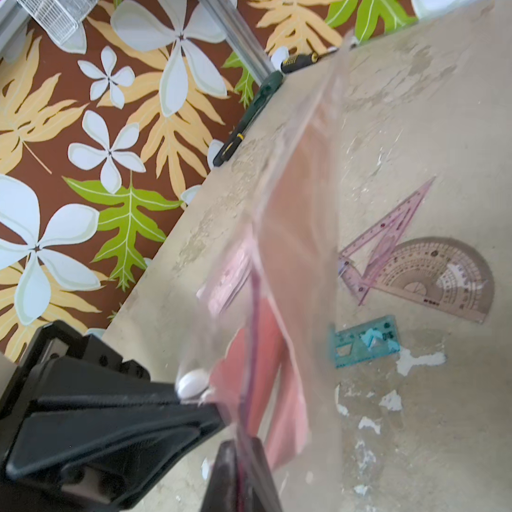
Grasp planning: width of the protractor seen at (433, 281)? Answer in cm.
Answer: Probably around 5.7 cm.
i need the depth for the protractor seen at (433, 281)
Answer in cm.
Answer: Roughly 24.7 cm.
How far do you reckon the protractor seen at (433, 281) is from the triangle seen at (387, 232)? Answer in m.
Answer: Just about 0.067 m.
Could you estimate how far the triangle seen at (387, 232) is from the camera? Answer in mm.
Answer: The triangle seen at (387, 232) sits about 297 mm away.
